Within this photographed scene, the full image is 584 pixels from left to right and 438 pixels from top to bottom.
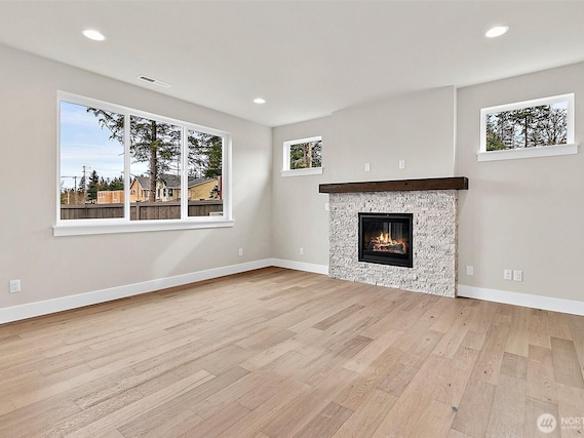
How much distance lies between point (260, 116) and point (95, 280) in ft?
11.5

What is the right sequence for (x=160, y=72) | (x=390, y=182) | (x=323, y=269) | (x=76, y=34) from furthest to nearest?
1. (x=323, y=269)
2. (x=390, y=182)
3. (x=160, y=72)
4. (x=76, y=34)

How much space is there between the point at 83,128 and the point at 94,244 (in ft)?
4.63

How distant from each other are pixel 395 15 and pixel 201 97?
9.80 ft

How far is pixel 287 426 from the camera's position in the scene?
1.70m

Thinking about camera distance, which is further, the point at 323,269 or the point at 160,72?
the point at 323,269

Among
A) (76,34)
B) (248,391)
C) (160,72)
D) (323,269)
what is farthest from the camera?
(323,269)

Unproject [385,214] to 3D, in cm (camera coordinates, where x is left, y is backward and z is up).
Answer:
(-140, -471, 6)

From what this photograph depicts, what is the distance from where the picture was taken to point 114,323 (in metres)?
3.26

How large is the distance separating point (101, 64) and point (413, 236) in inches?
171

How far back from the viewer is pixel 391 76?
3.82 metres

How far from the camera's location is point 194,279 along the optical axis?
502cm

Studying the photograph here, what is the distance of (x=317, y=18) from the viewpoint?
2668 mm

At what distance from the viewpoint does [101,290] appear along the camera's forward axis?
3.98 metres

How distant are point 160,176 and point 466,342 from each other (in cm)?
432

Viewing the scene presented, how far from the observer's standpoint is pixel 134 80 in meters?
4.05

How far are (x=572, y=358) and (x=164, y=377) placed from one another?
3051 mm

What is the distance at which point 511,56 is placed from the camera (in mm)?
3247

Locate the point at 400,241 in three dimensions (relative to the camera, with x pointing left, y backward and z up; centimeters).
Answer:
(-159, -460, -33)

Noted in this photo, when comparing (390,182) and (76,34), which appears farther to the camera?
(390,182)

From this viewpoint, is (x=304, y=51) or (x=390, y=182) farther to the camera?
(x=390, y=182)

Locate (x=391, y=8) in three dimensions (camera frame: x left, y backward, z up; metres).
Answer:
(-0.79, -2.50, 1.67)

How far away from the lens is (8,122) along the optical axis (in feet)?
10.7
